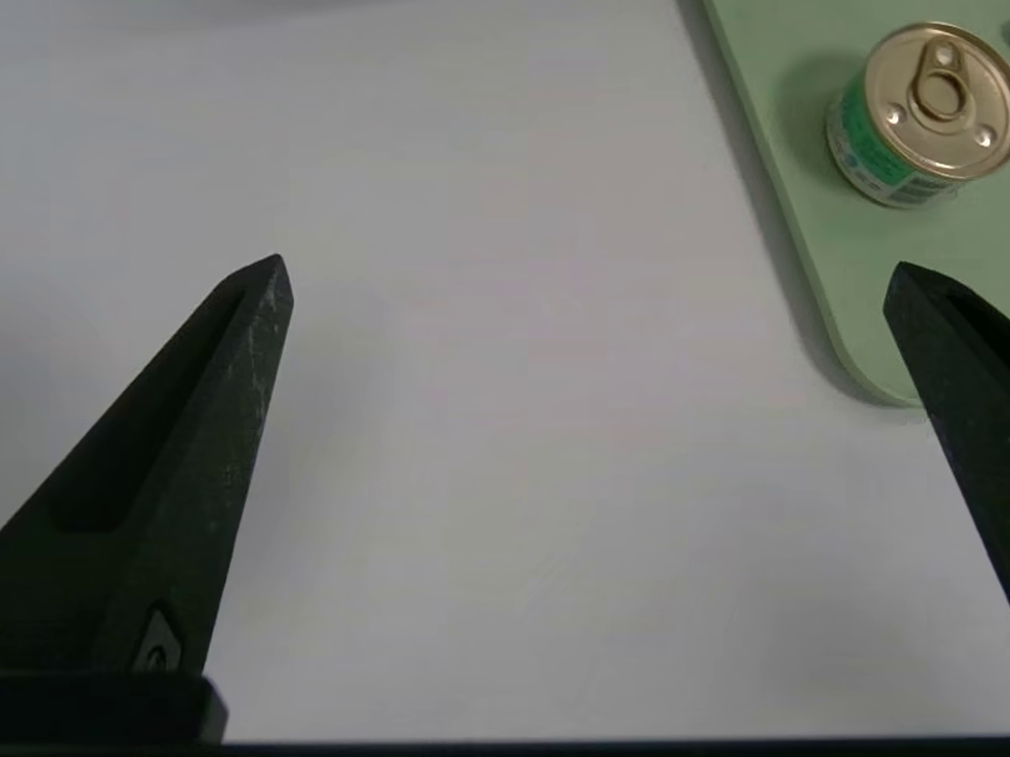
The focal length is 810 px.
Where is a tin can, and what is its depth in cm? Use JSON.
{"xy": [929, 111], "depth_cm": 30.0}
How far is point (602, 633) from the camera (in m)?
0.272
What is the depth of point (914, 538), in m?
0.292
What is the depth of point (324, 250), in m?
0.299
